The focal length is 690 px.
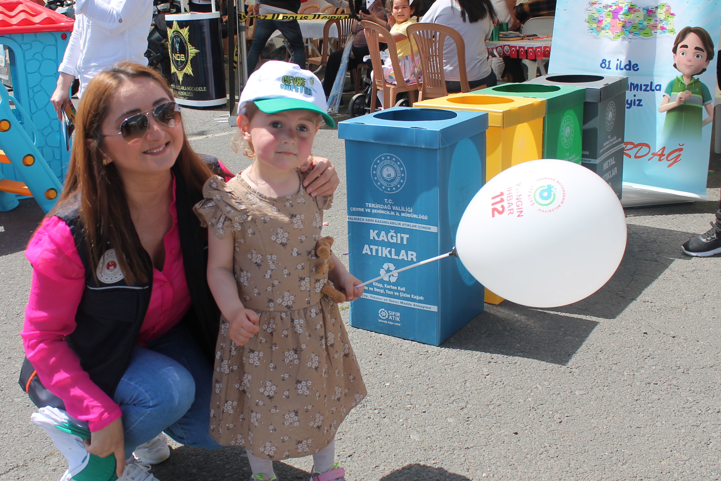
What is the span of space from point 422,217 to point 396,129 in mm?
366

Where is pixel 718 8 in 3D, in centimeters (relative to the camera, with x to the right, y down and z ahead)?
(216, -141, 423)

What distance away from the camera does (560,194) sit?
6.37ft

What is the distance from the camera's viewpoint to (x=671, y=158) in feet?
14.9

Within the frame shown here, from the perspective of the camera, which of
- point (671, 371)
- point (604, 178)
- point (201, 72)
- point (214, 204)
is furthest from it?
point (201, 72)

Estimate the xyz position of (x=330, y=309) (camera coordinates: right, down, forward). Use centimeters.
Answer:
(-9, 19, 195)

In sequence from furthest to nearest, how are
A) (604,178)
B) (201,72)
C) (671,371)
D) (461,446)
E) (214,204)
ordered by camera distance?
1. (201,72)
2. (604,178)
3. (671,371)
4. (461,446)
5. (214,204)

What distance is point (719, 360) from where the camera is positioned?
2809 mm

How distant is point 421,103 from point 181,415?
198 cm

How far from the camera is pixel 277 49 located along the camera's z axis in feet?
32.5

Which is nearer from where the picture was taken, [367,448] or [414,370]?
[367,448]

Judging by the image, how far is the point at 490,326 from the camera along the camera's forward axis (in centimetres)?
313

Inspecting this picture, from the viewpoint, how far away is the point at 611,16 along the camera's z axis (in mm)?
4563

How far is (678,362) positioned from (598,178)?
119 centimetres

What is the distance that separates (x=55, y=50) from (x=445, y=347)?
3.88m

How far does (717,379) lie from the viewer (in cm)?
267

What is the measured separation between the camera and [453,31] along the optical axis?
575cm

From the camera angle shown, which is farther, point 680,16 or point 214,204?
point 680,16

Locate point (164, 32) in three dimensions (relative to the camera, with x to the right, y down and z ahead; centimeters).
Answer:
(-282, -300, 971)

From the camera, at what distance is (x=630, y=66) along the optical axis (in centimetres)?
459

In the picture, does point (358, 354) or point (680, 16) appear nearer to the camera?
point (358, 354)

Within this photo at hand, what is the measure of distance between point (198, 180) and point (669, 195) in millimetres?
3617

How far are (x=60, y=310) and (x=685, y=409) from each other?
209cm
